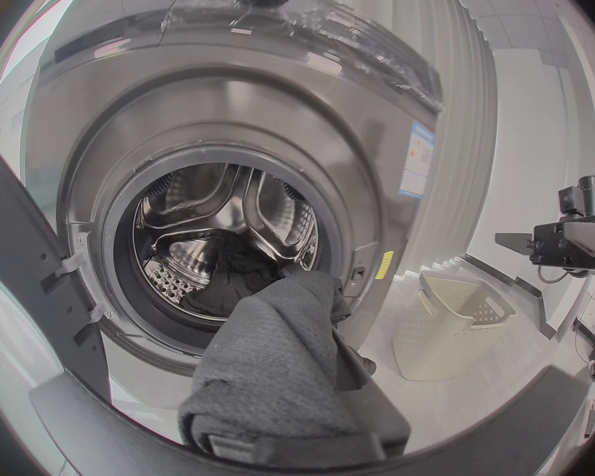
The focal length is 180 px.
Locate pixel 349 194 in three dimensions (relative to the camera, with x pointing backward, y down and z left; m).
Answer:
(-0.206, -0.054, -0.064)

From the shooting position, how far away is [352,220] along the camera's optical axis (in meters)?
0.225

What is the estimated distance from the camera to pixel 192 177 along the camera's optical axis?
0.384m

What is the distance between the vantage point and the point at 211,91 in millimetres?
119

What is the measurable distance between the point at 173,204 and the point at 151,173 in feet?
1.061

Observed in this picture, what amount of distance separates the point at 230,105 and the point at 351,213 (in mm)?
183

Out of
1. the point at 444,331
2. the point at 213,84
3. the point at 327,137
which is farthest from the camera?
the point at 444,331

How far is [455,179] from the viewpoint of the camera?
0.958 meters

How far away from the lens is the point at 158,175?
0.438ft

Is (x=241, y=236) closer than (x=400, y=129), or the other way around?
(x=400, y=129)

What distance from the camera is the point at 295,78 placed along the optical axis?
0.130 m

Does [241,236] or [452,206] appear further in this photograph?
[452,206]

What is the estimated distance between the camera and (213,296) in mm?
378

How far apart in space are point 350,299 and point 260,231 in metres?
0.307

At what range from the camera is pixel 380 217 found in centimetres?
23.3

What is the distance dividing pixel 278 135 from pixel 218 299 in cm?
36.6

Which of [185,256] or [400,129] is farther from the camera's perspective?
[185,256]

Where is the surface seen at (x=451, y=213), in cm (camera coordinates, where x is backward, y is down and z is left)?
(-110.3, -19.0, -124.0)

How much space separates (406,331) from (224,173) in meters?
0.785

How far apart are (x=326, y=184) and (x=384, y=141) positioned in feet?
0.306

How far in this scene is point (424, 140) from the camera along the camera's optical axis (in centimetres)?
20.1

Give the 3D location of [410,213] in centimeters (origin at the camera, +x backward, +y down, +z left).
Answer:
(-24.7, -3.9, -18.0)

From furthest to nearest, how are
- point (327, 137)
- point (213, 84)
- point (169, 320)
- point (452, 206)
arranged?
1. point (452, 206)
2. point (169, 320)
3. point (327, 137)
4. point (213, 84)
